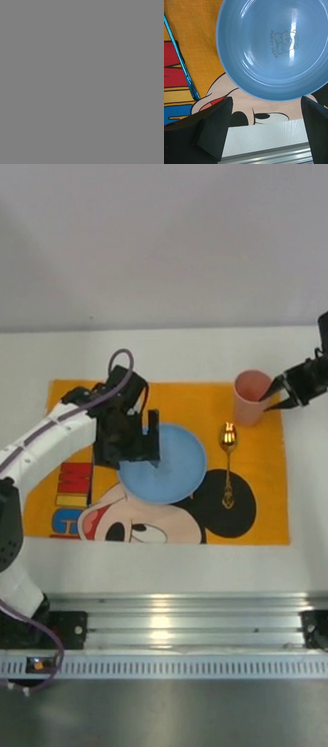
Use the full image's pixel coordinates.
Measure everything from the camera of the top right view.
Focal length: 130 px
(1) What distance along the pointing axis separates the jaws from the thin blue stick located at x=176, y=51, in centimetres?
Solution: About 7 centimetres
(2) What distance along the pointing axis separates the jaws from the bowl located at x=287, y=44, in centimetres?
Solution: About 10 centimetres
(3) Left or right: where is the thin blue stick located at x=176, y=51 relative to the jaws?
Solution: Left
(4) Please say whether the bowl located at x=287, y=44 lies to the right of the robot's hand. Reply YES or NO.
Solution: YES
